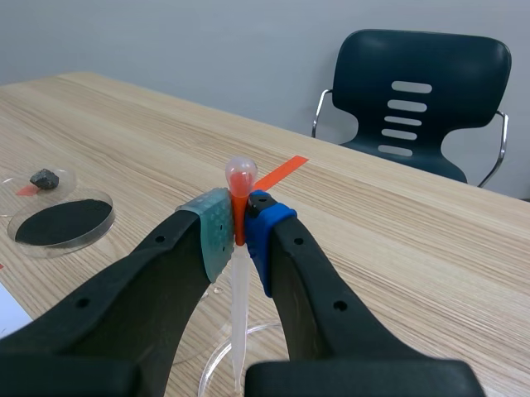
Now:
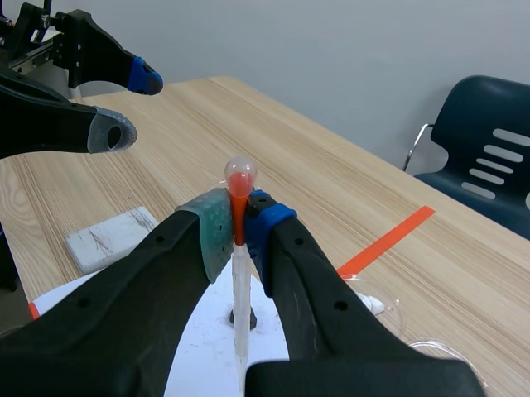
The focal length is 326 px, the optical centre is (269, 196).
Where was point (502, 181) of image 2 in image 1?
[414, 136]
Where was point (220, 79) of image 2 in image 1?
[71, 75]
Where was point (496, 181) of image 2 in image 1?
[409, 137]
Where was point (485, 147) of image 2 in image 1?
[389, 103]
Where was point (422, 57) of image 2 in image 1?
[304, 21]
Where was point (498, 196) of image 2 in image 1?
[415, 152]
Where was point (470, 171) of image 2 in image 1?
[383, 132]
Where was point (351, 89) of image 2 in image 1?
[242, 70]
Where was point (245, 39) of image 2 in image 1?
[108, 33]
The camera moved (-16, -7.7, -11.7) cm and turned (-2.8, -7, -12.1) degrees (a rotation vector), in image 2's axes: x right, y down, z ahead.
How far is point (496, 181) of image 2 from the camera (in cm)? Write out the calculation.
In image 1: (409, 137)
Lens distortion: small
With the camera's turn undone = (409, 137) rotated by (2.8, 7, 12.1) degrees = (472, 154)
Parallax in y = 154 − 181 = -27 px
Pixels from centre = 154 − 196 = -42 px
Depth = (focal length × move down − pixels from centre × move ahead) / parallax = (326 × (-7.7) − (-42) × (-11.7)) / (-27) = (-2510.2 − 491.4) / (-27) = -3001.6 / (-27) = 111.2 cm
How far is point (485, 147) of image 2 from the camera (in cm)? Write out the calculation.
In image 1: (389, 103)
Lens distortion: small
With the camera's turn undone = (389, 103) rotated by (2.8, 7, 12.1) degrees = (459, 113)
Parallax in y = 113 − 147 = -34 px
Pixels from centre = 113 − 196 = -83 px
Depth = (focal length × move down − pixels from centre × move ahead) / parallax = (326 × (-7.7) − (-83) × (-11.7)) / (-34) = (-2510.2 − 971.1) / (-34) = -3481.3 / (-34) = 102.4 cm
